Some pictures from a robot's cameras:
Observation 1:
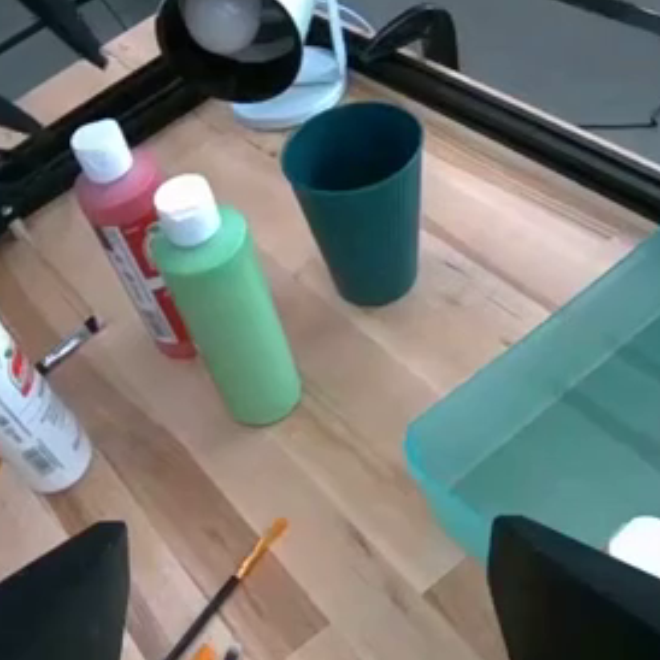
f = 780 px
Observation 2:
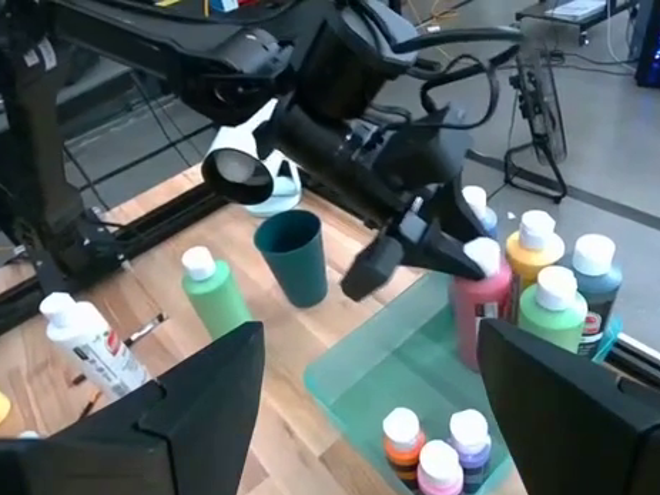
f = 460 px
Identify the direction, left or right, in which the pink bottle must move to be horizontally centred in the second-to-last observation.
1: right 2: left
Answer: 1: right
